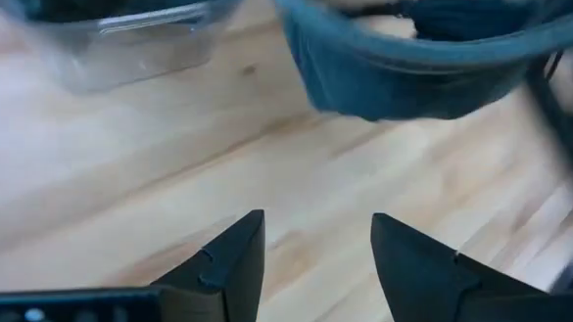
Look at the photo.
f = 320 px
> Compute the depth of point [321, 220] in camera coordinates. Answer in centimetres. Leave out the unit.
34.7
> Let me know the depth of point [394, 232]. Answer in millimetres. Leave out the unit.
88
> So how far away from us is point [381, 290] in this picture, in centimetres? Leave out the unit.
35.7
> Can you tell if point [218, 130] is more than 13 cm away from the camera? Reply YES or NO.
YES
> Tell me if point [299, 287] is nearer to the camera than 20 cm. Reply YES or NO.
NO
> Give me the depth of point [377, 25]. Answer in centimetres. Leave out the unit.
44.9
